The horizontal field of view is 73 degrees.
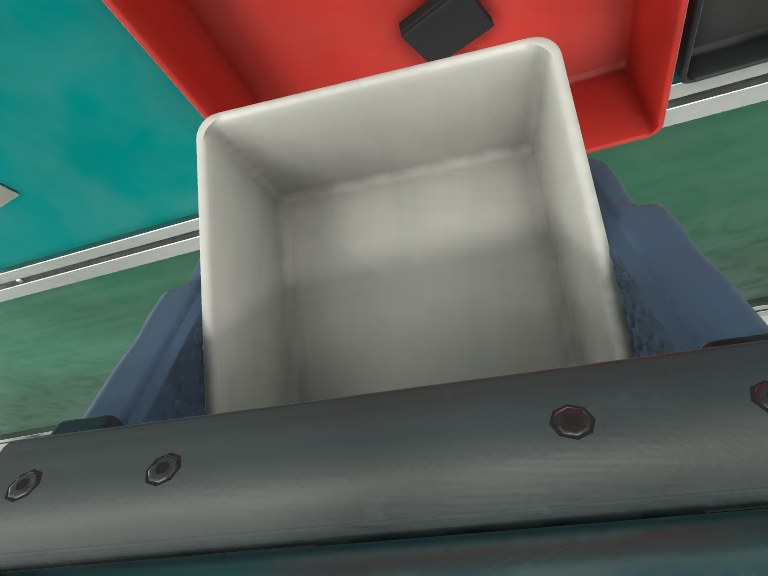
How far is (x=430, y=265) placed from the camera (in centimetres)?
16.0

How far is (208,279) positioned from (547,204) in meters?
0.10

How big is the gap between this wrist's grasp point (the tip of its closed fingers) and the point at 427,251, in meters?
0.01

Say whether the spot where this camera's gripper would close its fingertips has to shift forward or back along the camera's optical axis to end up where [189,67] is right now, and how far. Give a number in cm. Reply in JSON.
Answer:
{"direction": "forward", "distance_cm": 3.6}

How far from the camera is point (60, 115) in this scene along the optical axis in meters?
0.24

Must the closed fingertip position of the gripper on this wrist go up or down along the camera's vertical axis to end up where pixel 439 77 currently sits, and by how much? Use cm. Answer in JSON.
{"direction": "up", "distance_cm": 3.2}

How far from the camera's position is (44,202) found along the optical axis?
299 millimetres

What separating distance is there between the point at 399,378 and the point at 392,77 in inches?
3.25

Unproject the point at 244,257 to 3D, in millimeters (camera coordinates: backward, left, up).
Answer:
(-141, 38, 8)

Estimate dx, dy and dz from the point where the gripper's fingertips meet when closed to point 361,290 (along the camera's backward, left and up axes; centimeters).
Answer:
(-1.1, 1.3, -1.9)

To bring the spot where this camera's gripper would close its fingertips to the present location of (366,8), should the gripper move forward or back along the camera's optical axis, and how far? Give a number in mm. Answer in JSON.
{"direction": "forward", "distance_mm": 54}

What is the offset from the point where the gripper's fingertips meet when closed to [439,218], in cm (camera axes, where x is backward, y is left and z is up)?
(-1.1, -1.2, 0.4)

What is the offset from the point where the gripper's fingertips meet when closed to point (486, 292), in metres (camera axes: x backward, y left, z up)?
(-0.003, -0.025, -0.019)

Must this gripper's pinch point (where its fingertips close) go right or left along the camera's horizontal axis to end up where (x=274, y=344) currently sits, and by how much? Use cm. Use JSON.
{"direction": "left", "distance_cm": 3.7}

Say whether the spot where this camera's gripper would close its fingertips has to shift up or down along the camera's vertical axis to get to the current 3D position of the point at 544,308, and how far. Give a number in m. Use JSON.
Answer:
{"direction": "down", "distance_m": 0.024}

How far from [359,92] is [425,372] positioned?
79 mm

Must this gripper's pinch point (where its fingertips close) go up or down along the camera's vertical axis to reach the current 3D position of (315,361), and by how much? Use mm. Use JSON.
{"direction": "down", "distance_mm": 41}

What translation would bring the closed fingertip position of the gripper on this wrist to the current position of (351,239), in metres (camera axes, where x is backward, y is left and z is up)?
(-0.016, 0.016, -0.003)

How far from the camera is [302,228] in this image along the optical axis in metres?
0.17

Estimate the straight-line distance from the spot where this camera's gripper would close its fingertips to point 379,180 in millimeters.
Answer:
25
